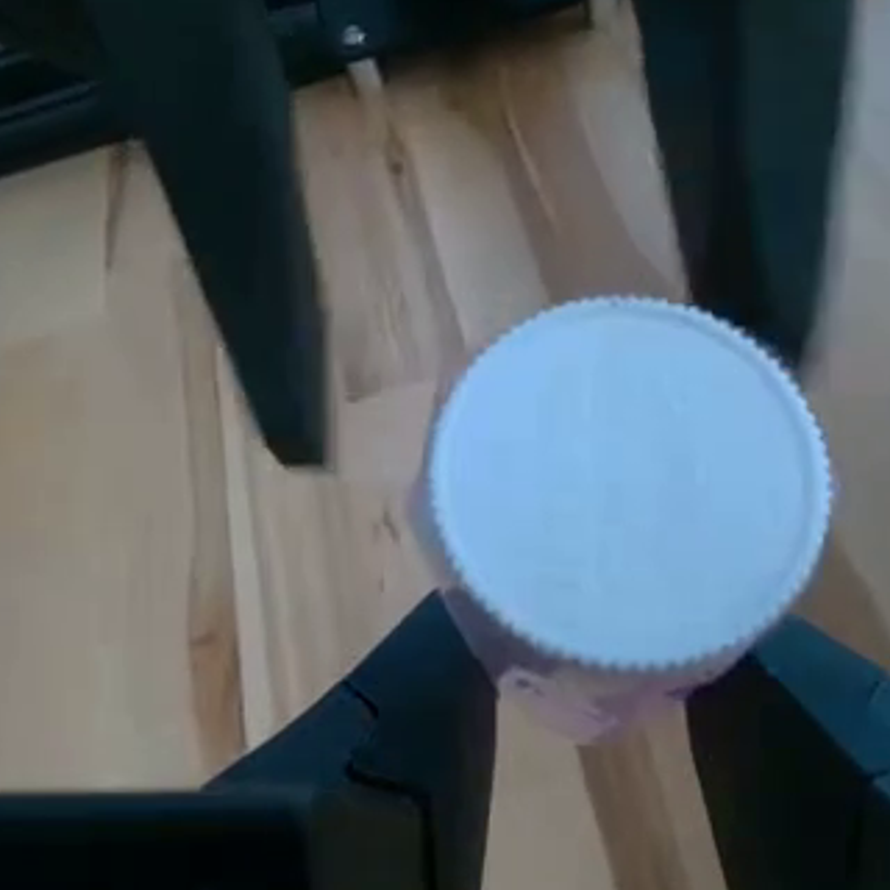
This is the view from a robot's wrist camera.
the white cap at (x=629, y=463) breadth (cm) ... 2.7
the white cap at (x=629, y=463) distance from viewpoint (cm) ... 6.1
